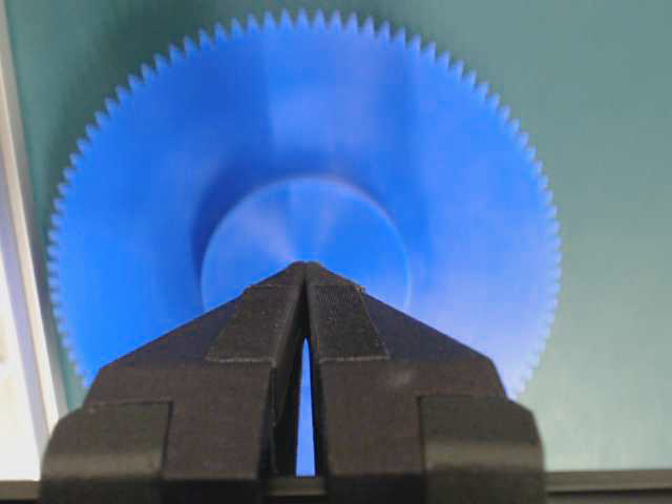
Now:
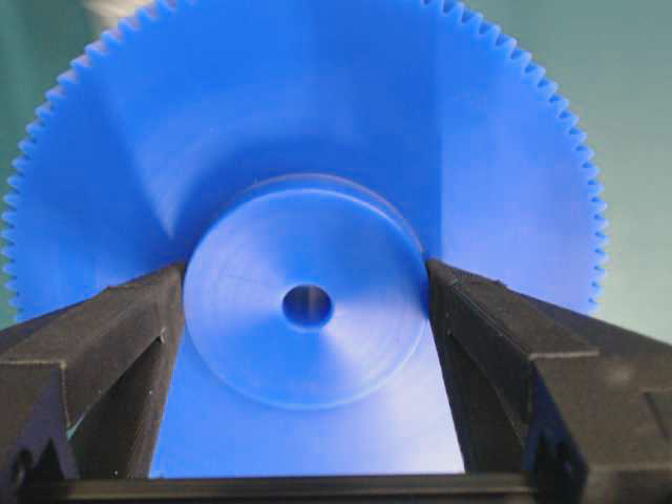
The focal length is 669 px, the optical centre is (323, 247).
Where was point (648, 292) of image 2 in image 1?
[599, 341]
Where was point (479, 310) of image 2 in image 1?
on the gripper
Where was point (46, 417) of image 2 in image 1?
on the gripper
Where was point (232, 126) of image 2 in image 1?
out of view
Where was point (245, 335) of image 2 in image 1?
out of view
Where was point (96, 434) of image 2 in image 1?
on the gripper
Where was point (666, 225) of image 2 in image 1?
[615, 233]
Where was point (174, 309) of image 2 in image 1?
moved
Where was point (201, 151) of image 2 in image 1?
out of view
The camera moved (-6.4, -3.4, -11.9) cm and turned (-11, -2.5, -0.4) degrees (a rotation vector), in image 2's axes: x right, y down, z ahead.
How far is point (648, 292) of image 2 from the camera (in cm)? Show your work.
Match in image 1: (599, 341)
Lens distortion: small
Corrected for the turn = (599, 341) rotated by (11, 2.5, 0.4) degrees = (631, 215)
Disparity in y = 215 - 292 = -77 px
Pixels from centre = 215 - 247 = -32 px
Depth = (focal length * move down - pixels from centre * move ahead) / disparity = (669 * (-3.4) - (-32) * (-11.9)) / (-77) = (-2274.6 - 380.8) / (-77) = -2655.4 / (-77) = 34.5 cm
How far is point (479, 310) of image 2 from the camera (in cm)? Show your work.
Match in image 1: it moves with the camera, so can't triangulate
Estimated depth ≈ 12.5 cm
